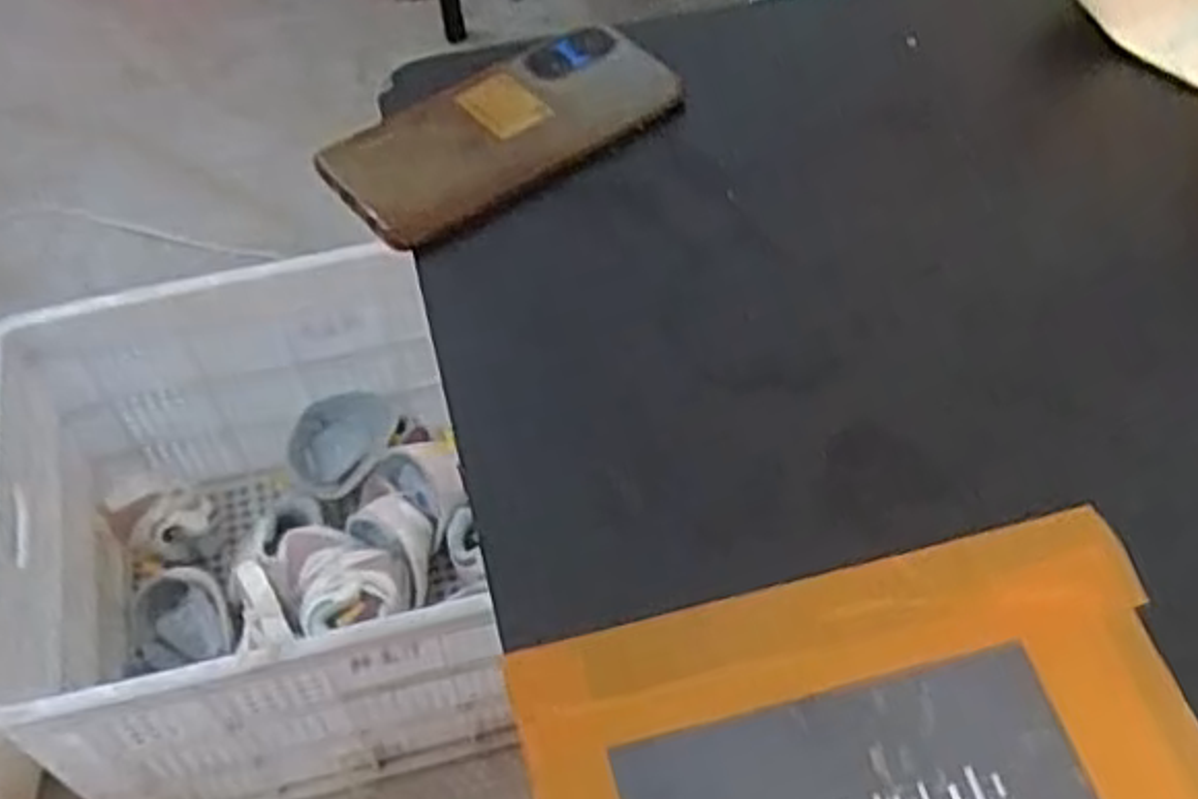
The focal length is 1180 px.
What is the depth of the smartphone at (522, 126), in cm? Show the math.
Opposite edges: (352, 210), (647, 52)
True size across the view ≈ 15.6 cm
Size in the image = √((647 - 352)² + (210 - 52)²) = 335 px
Depth = focal length · true size / size in the image = 1180 · 15.6 / 335 = 54.9 cm
